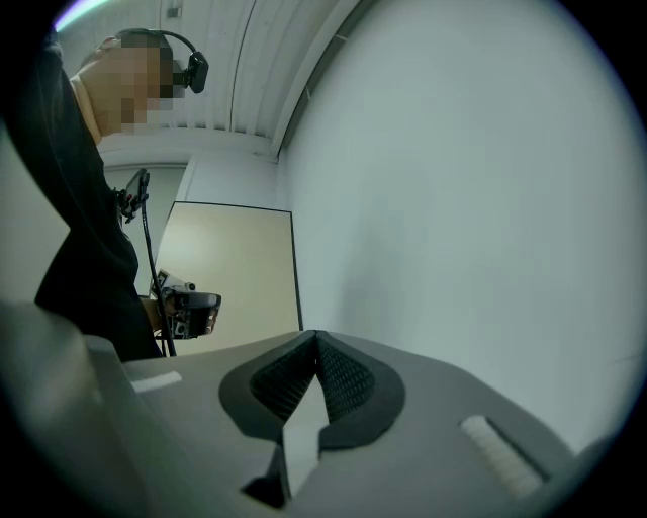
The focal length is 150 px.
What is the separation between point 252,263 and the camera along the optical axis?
0.918 metres

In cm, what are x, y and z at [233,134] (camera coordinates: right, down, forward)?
(-106.7, -148.2, 140.3)

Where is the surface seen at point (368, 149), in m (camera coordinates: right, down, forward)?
(0.163, -0.369, 0.451)

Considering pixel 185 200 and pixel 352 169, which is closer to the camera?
pixel 352 169

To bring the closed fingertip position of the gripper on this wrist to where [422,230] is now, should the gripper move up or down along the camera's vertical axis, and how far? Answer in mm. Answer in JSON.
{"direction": "up", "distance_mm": 111}

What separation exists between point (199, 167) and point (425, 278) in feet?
6.815

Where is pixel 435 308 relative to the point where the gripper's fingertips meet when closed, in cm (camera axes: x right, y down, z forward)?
(24.4, 5.5, 15.8)

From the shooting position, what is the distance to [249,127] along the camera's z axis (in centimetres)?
139.8

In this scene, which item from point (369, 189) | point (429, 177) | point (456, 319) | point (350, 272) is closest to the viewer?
point (456, 319)

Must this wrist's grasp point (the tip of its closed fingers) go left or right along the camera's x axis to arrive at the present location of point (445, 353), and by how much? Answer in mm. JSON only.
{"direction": "right", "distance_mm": 259}

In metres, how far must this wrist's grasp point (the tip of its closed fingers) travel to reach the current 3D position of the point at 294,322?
0.866

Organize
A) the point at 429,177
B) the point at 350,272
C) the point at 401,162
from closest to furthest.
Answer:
1. the point at 429,177
2. the point at 401,162
3. the point at 350,272

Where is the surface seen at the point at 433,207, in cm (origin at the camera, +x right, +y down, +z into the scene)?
(24.1, -10.4, 27.7)

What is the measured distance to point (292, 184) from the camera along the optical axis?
1221 mm

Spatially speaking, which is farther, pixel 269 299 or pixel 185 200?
pixel 185 200

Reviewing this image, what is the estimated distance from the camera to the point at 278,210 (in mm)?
1155

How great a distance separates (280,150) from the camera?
165.5 centimetres

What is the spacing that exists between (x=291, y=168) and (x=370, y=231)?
47.58 inches

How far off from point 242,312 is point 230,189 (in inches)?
49.83

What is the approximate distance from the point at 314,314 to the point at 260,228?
0.696m

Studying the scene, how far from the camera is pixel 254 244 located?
3.188 feet

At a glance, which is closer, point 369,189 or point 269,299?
point 369,189

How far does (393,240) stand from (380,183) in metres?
0.179

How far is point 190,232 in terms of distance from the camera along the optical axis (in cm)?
81.5

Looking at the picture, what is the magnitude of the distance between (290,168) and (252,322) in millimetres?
1343

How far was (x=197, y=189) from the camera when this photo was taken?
48.06 inches

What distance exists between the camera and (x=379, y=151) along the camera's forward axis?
0.408 m
